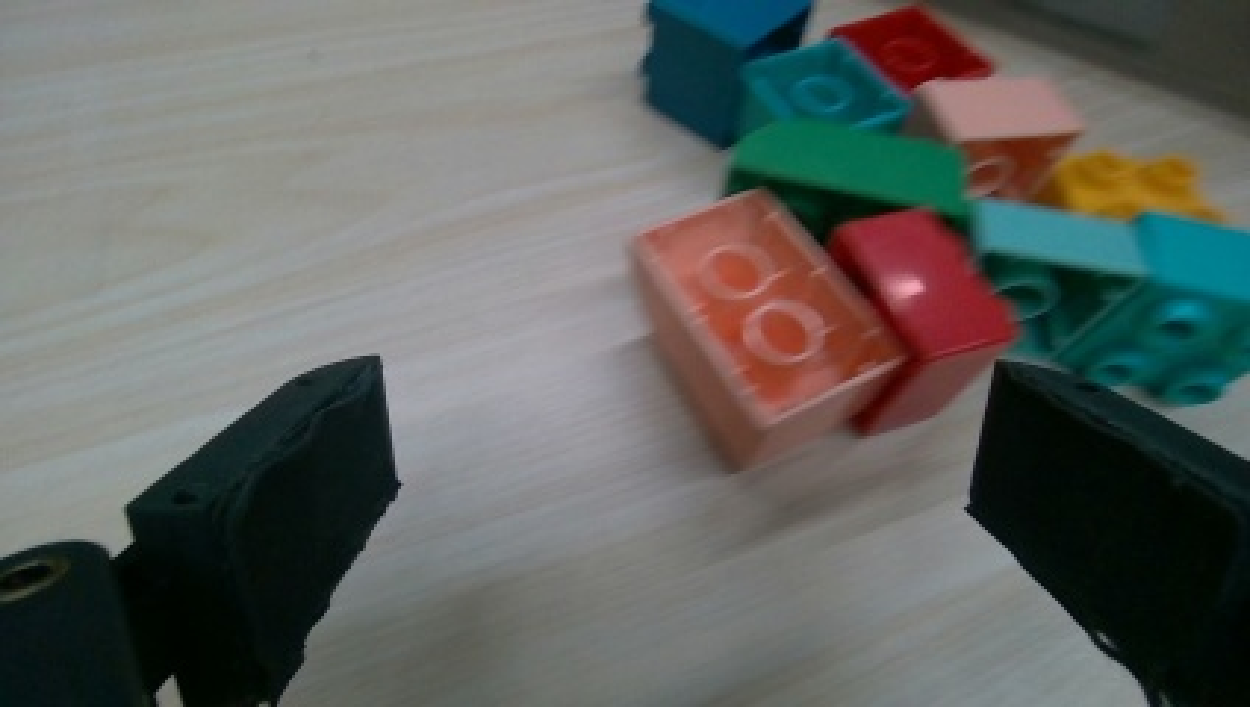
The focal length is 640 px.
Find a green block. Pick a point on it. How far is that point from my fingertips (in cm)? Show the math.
Where the fingertips would meet: at (679, 396), depth: about 11.4 cm
Green block: at (844, 172), depth: about 13.2 cm
Forward = object depth - fingertip depth = 13.2 - 11.4 = 1.8 cm
Right of the fingertips: about 3.6 cm
Down from the fingertips: about -4.5 cm
Total distance = sqrt(forward^2 + right^2 + down^2) = sqrt(1.8^2 + 3.6^2 + (-4.5)^2) = 6.0 cm
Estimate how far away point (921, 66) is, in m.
0.171
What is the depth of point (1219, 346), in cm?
12.7
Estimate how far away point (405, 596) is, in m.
0.114
